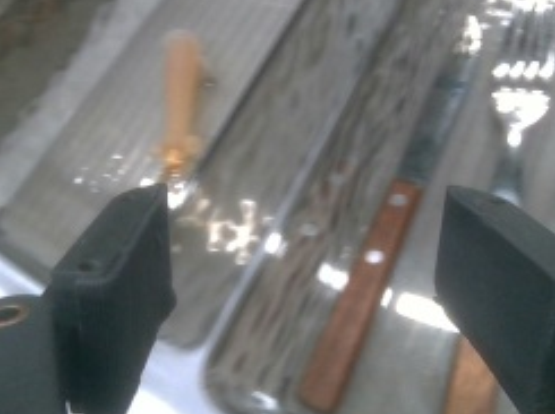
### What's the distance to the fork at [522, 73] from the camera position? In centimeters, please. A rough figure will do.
Around 23 centimeters

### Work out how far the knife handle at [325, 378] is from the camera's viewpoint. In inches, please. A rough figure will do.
Around 7 inches

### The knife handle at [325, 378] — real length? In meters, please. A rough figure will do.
Around 0.10 meters

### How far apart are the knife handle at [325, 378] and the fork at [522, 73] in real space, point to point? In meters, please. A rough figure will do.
Around 0.17 meters

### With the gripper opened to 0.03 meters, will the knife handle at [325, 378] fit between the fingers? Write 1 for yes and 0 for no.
1

